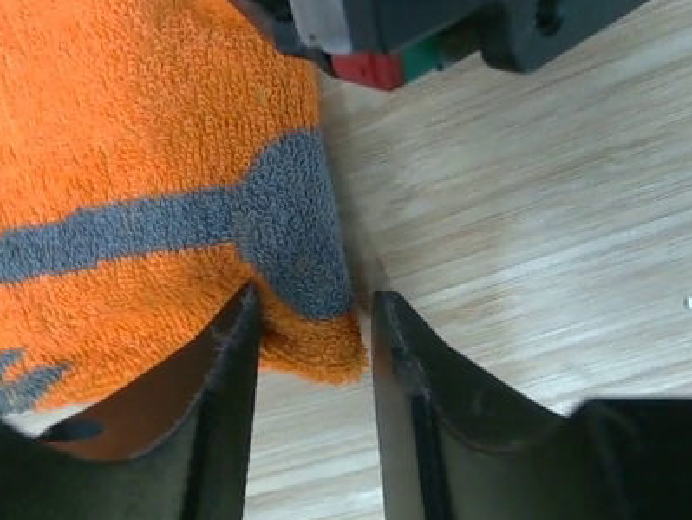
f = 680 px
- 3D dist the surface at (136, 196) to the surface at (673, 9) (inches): 4.4
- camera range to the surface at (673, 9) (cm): 12.3
